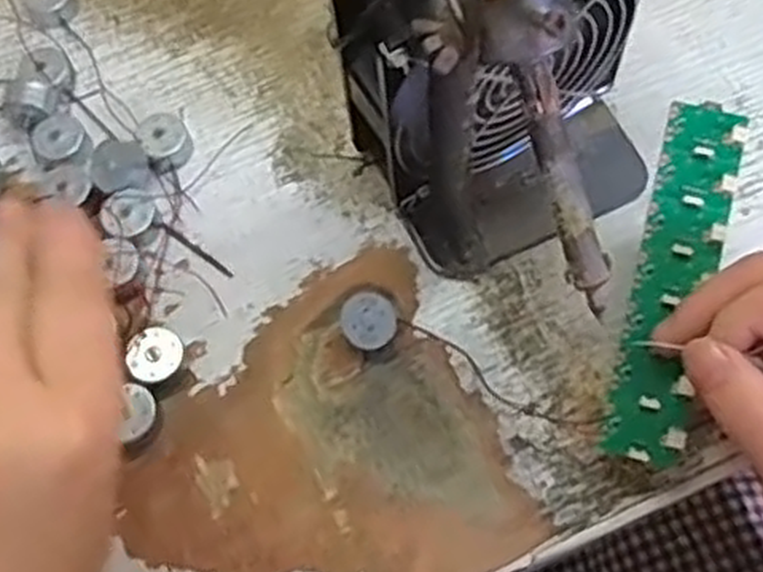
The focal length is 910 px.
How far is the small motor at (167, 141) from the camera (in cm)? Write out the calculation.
Edge pixels: (150, 114), (181, 167)
True size ~ 2.8 cm
Apparent size = sqrt((181 - 150)**2 + (167 - 114)**2) = 61 px
Distance from the camera = focal length * true size / apparent size = 910 * 2.8 / 61 = 41.8 cm
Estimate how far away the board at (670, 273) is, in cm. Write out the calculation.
Edge pixels: (707, 102), (640, 463)
True size ~ 13.9 cm
Apparent size = sqrt((707 - 640)**2 + (463 - 102)**2) = 367 px
Distance from the camera = focal length * true size / apparent size = 910 * 13.9 / 367 = 34.5 cm
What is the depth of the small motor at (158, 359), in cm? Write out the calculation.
Edge pixels: (125, 354), (184, 354)
True size ~ 2.4 cm
Apparent size = 184 - 125 = 59 px
Distance from the camera = focal length * true size / apparent size = 910 * 2.4 / 59 = 37.0 cm
